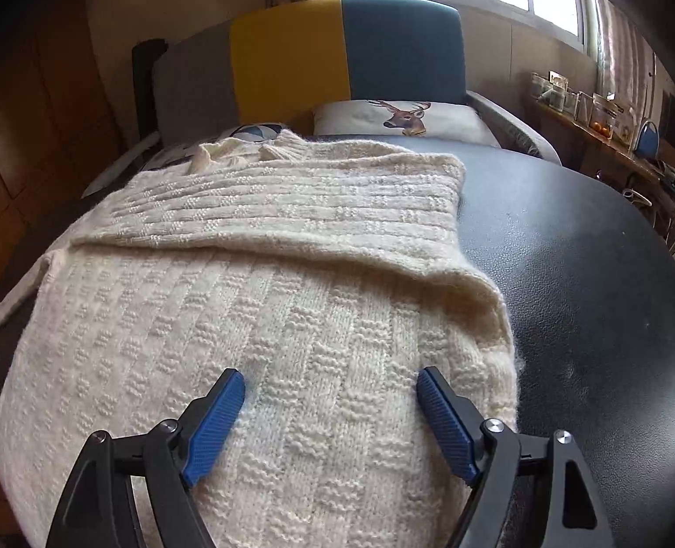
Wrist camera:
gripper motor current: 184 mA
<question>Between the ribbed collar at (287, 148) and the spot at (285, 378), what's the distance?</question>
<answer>25.4 centimeters</answer>
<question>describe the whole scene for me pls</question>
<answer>A cream knitted garment lies partly folded over on a black, leather-like surface, with the gripper's two fingers reaching in from the bottom. Behind it is a backrest with grey, yellow and blue panels and a white cushion with a deer's head on it. On the right, jars and other small items sit on a wooden ledge near a curtain and a bright window.</answer>
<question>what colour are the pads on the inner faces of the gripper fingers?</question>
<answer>Blue</answer>
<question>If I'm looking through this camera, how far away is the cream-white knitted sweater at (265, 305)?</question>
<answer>14.2 centimeters</answer>
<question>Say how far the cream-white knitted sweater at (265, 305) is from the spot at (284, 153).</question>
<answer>19.5 centimeters</answer>
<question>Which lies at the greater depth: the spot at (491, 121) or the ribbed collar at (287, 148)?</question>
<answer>The spot at (491, 121)</answer>
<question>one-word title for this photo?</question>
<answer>Knitwear</answer>
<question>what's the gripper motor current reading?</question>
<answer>The gripper motor current is 184 mA.</answer>
